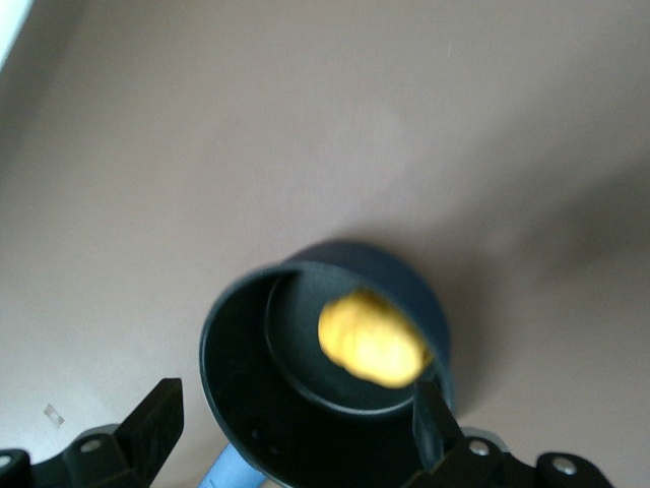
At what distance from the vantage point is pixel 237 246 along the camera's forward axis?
1.109 ft

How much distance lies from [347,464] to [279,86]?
0.284 m

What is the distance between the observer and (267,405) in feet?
1.038

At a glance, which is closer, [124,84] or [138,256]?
[124,84]

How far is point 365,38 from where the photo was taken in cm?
26.2

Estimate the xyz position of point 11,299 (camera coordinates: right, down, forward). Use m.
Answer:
(-0.385, 0.066, 0.474)

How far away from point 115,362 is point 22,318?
0.148 metres

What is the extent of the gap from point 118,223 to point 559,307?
0.383 m

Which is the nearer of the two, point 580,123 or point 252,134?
point 580,123

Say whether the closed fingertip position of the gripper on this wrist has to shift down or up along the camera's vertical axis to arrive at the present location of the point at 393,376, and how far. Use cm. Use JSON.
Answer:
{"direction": "down", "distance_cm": 2.6}

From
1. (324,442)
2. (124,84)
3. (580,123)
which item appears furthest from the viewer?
(124,84)

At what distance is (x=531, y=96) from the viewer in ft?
0.776

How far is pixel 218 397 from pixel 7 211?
1.144 ft

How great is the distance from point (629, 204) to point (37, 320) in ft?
1.930

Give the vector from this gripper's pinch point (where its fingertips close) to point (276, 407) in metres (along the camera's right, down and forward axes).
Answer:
(-0.031, 0.072, 0.156)

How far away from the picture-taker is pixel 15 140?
0.405 m

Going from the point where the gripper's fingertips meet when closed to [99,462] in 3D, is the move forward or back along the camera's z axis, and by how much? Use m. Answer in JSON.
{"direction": "back", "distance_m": 0.065}

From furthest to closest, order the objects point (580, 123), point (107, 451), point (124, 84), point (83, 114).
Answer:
point (83, 114) > point (124, 84) > point (580, 123) > point (107, 451)

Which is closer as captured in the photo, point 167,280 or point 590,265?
point 590,265

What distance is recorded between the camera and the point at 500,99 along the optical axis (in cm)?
24.3

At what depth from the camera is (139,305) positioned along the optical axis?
398mm

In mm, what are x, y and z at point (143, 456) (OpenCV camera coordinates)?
(-56, 64, 117)

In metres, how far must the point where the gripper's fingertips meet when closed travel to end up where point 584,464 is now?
0.101

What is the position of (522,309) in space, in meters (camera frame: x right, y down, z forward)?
(0.133, 0.044, 0.267)

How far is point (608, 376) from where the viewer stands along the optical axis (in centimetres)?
25.7

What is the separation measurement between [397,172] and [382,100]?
1.97 inches

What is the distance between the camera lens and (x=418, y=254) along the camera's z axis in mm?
283
